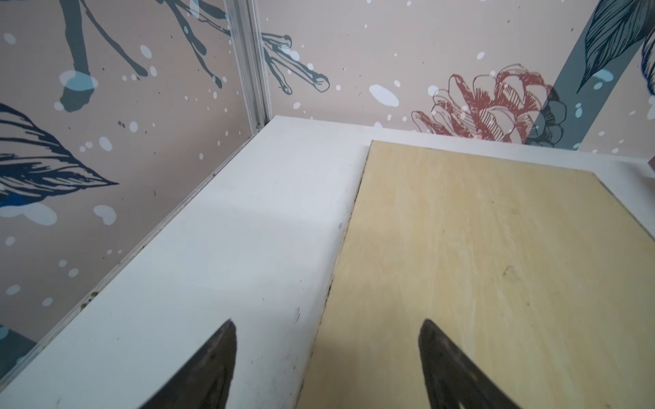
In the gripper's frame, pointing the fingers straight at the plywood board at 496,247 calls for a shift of 16.5 cm right and 5.1 cm down.
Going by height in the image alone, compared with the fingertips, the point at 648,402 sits lower.
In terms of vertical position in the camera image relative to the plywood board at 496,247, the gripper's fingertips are further down.
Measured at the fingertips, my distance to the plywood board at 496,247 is 20.8 cm.
